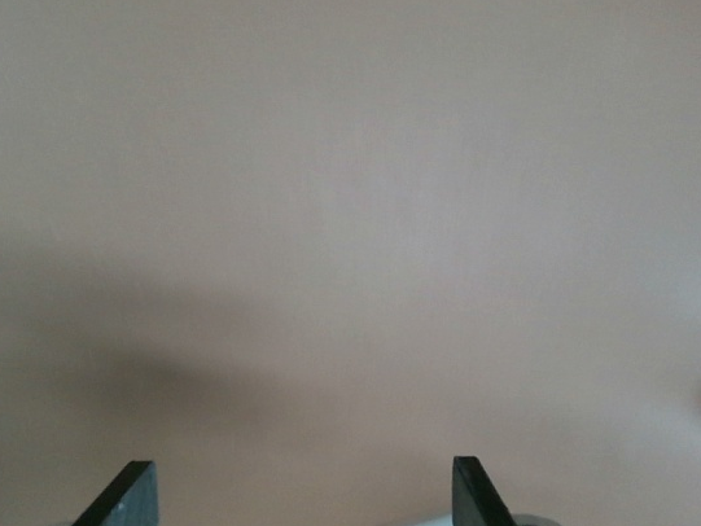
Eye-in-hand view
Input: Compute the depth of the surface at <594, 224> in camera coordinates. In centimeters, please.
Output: Approximately 37 cm
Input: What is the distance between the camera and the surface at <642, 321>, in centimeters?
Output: Approximately 39 cm
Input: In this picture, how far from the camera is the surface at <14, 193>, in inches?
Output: Approximately 12 in
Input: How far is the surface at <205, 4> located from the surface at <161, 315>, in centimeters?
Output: Approximately 19 cm
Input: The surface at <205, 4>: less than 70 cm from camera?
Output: Yes
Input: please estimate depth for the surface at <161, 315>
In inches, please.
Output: Approximately 12 in
